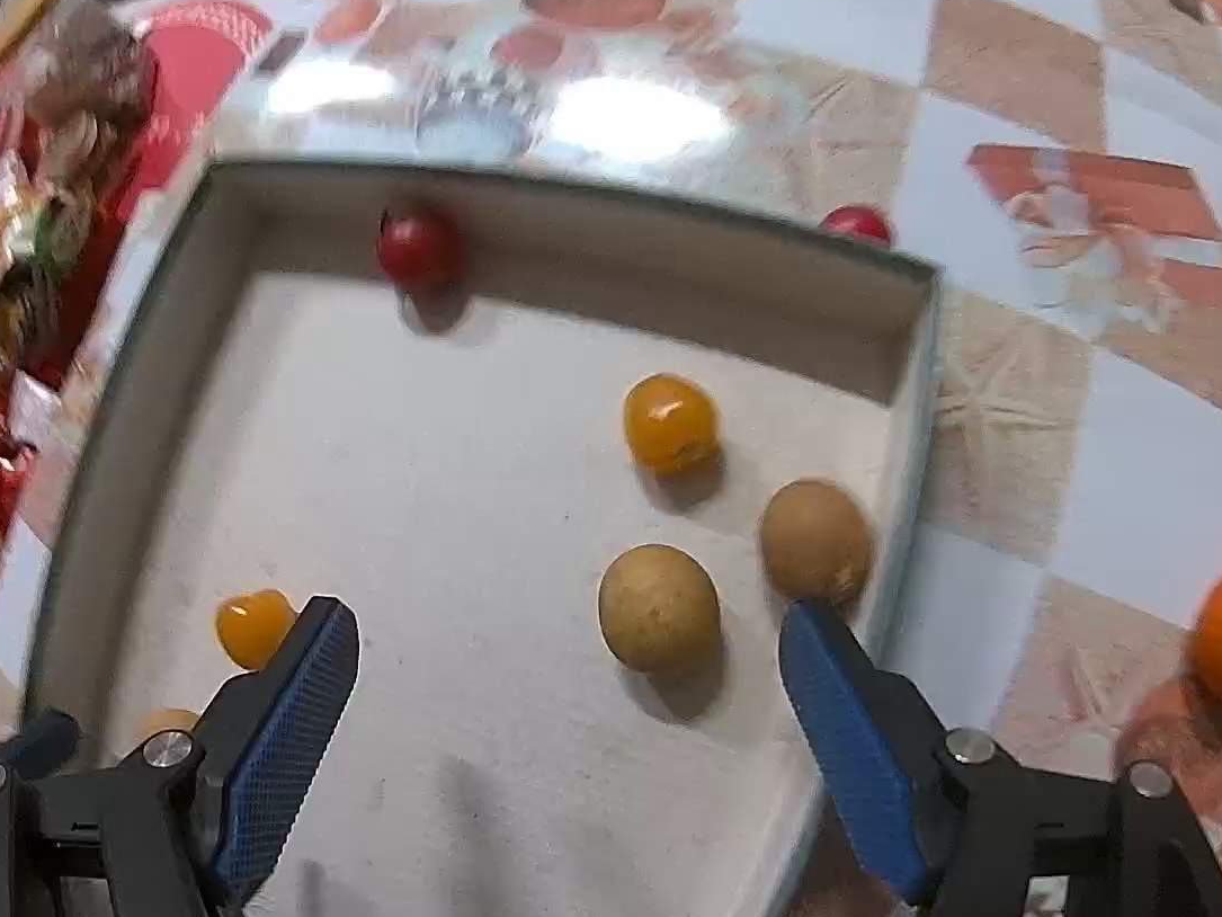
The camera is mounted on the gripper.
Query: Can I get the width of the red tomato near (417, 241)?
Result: In reality, the red tomato near (417, 241) is 2.3 centimeters wide.
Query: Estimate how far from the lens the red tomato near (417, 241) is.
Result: Relative to the camera, the red tomato near (417, 241) sits at a depth of 17.5 centimeters.
